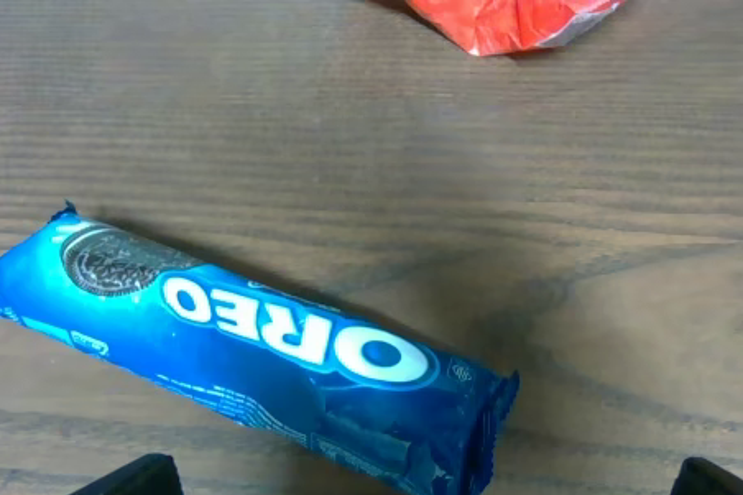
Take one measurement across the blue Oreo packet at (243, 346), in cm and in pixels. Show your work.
Real size ~ 17.0 cm
Edge pixels: (9, 250), (493, 449)
Apparent size = sqrt((493 - 9)**2 + (449 - 250)**2) = 523 px
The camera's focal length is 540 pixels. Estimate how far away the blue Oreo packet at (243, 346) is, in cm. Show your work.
Depth = focal length * real size / apparent size = 540 * 17.0 / 523 = 17.6 cm
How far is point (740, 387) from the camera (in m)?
0.196
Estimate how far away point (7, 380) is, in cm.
20.1
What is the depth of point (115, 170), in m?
0.232
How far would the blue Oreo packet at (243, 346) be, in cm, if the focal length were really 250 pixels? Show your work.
Depth = focal length * real size / apparent size = 250 * 17.0 / 523 = 8.1 cm
